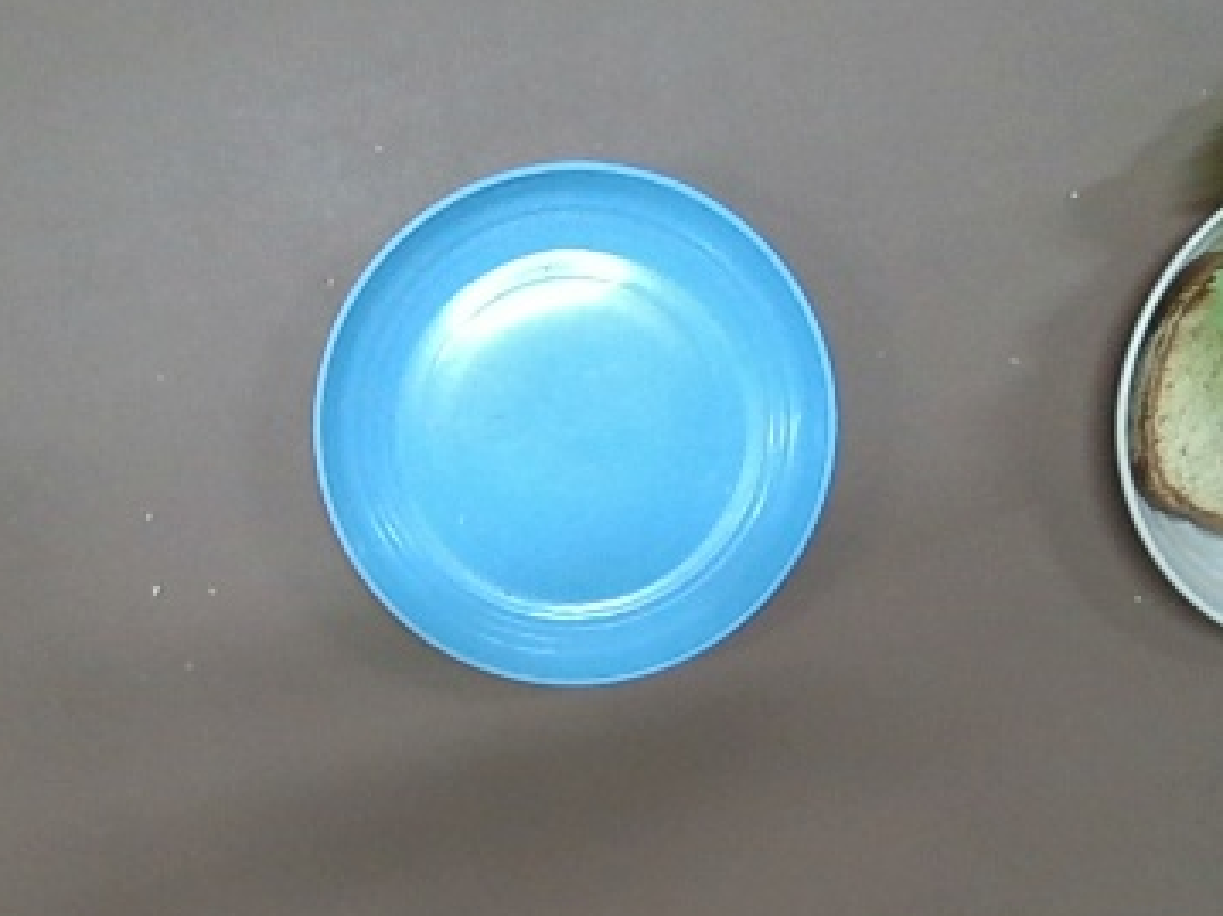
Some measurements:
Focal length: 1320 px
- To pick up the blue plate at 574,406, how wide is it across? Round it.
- 20 cm
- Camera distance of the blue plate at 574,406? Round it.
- 52 cm
